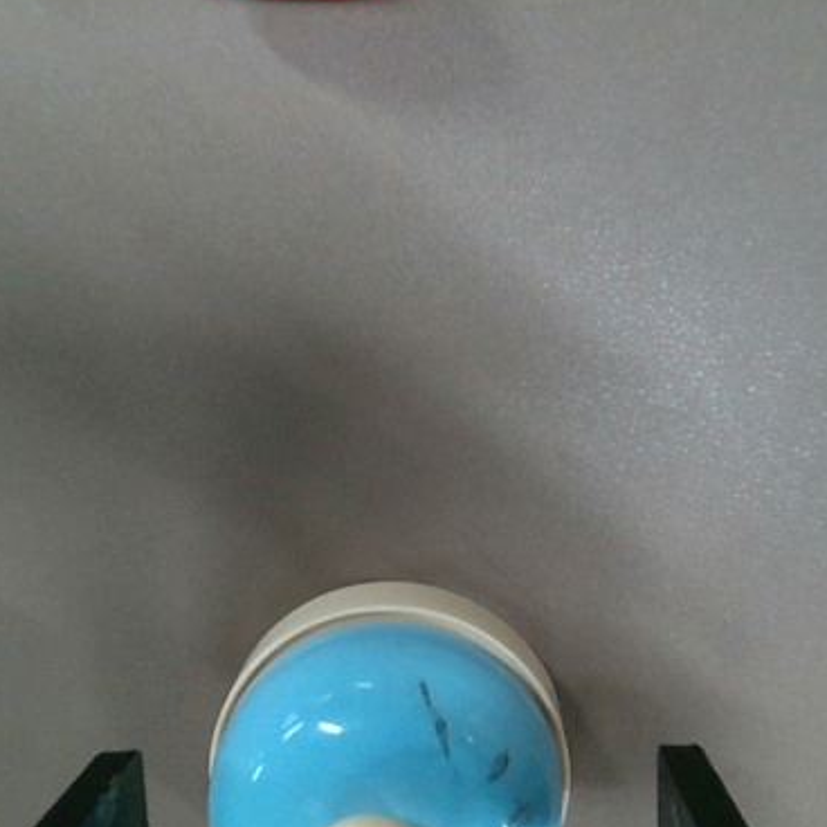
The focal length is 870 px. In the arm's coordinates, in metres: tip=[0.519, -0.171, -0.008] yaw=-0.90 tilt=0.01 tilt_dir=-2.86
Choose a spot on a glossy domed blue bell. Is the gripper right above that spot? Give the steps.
Glossy domed blue bell: pixel (389, 792)
Going straight down, the gripper lands at: (401, 762)
Gap right in the picture ≈ 0.000 m
Gap up in the picture ≈ 0.014 m (measured parallel to the ground, though from here the point appears below the landing spot)
Picture right, in the arm's axes = (cos(yaw), sin(yaw)) = (cos(-0.90), sin(-0.90)) = (0.622, -0.783)
Picture up, in the arm's axes = (-sin(yaw), cos(yaw)) = (0.783, 0.622)
Move = gap right × picture right + gap up × picture up = 0.000 × (0.622, -0.783) + 0.014 × (0.783, 0.622) = (0.011, 0.009) m
Goal = tip + move = (0.519, -0.171) + (0.011, 0.009) = (0.530, -0.162) m
Length of the move = √(0.011² + 0.009²) = 0.014 m
Lined up (within 0.02 m)? 0.014 < 0.02, so yes
